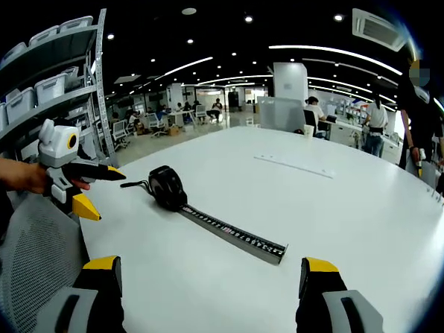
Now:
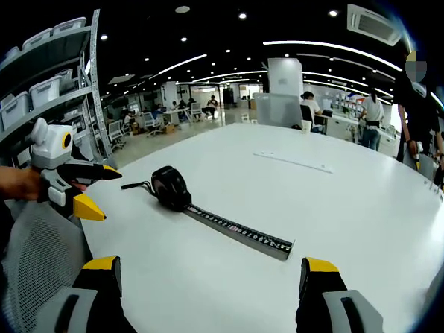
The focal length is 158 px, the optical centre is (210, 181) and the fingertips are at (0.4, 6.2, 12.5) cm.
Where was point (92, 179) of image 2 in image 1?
[95, 178]
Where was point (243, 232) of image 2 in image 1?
[236, 234]
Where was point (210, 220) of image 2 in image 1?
[204, 221]
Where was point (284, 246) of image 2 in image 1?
[277, 250]
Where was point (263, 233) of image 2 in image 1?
[256, 236]
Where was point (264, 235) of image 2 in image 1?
[257, 237]
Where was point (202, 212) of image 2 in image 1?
[196, 213]
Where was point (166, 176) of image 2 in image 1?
[162, 175]
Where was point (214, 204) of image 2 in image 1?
[211, 205]
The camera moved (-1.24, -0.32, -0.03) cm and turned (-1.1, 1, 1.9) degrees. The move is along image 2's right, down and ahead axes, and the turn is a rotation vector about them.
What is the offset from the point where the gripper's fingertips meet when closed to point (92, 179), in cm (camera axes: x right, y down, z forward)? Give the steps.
Match in image 1: (95, 178)
Lens distortion: too large to triangulate
Depth ≈ 23.6 cm
Right of the camera ≈ -22.4 cm
Down from the camera ≈ -0.5 cm
From the fingertips = (right, down, depth) - fingertips = (-22.4, -0.5, 23.6) - (0.4, 6.2, 12.5) = (-22.8, -6.7, 11.1) cm
If I closed now, would that point be between the fingertips? no
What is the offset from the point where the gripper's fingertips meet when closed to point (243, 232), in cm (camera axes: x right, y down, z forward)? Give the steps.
Match in image 1: (236, 234)
Lens distortion: small
Without the rotation = (236, 234) rotated by (1.1, -1, -1.9) degrees = (235, 230)
Shift in x = 235 - 243 = -8 px, too small to triangulate
Depth ≈ 24.4 cm
Right of the camera ≈ 5.2 cm
Down from the camera ≈ 8.2 cm
From the fingertips = (right, down, depth) - fingertips = (5.2, 8.2, 24.4) - (0.4, 6.2, 12.5) = (4.8, 2.0, 11.9) cm
If I closed now, would that point be between the fingertips? no
